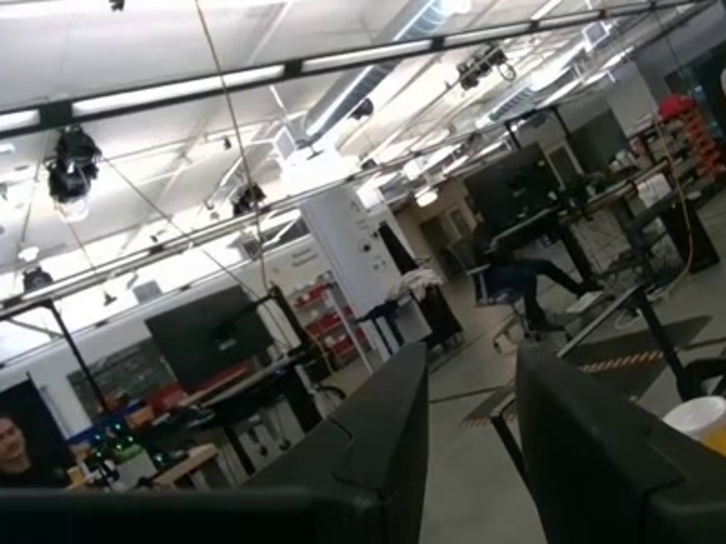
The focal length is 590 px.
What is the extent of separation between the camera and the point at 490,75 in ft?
13.634

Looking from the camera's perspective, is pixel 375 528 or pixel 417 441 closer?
pixel 375 528

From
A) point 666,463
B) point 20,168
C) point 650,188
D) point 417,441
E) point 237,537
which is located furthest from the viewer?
point 20,168

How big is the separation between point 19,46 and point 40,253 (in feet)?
6.075

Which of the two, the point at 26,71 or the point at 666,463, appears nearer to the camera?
the point at 666,463

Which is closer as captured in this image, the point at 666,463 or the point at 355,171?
the point at 666,463

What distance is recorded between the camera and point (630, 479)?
59 millimetres

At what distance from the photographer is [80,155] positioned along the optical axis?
10.721ft

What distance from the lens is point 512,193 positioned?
9.801 ft

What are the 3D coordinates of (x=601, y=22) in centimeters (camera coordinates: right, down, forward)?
(164.0, -171.6, 388.0)

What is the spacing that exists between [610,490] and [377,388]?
34mm

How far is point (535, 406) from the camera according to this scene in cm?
8.9

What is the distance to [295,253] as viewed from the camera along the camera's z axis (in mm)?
4443

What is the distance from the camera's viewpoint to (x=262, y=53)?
3.501 meters

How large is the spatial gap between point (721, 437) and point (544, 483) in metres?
0.359

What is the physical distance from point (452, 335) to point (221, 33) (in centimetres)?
249.7

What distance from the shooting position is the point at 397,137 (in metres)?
4.375

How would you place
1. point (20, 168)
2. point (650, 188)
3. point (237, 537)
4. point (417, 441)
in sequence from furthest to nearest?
point (20, 168) > point (650, 188) > point (417, 441) > point (237, 537)

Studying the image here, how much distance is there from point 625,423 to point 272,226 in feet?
14.460

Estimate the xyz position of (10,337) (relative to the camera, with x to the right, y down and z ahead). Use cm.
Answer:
(-214.7, 40.0, 381.3)

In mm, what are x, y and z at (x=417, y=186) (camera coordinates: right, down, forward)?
(414, -634, 4356)

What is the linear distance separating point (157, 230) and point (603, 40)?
340.0 cm

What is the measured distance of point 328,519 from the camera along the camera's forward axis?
0.132 ft
